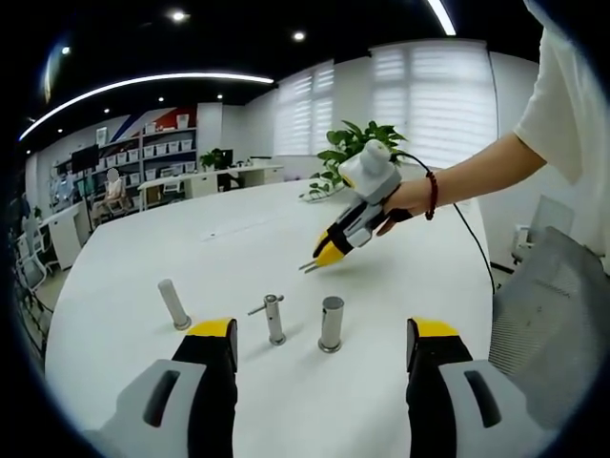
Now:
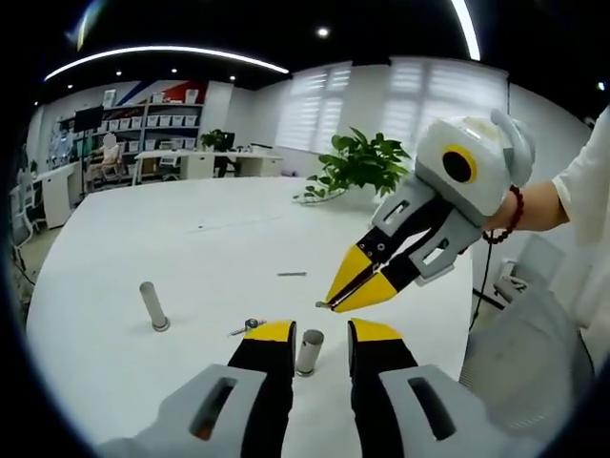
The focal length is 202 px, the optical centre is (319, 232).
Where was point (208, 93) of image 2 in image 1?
[198, 116]
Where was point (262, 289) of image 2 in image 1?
[280, 278]
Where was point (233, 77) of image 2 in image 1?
[220, 96]
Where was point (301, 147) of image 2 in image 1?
[300, 152]
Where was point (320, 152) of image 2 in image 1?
[319, 152]
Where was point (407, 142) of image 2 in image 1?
[401, 127]
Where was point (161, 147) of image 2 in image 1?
[162, 175]
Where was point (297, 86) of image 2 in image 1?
[285, 93]
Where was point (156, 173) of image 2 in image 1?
[162, 201]
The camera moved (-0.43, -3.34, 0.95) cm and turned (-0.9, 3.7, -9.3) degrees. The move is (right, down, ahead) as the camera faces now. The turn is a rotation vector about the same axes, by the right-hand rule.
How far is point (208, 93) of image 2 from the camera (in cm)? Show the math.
Match in image 1: (198, 116)
Lens distortion: too large to triangulate
Depth ≈ 359.4 cm
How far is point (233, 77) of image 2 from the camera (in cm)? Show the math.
Match in image 1: (220, 96)
Lens distortion: too large to triangulate
Depth ≈ 363.2 cm
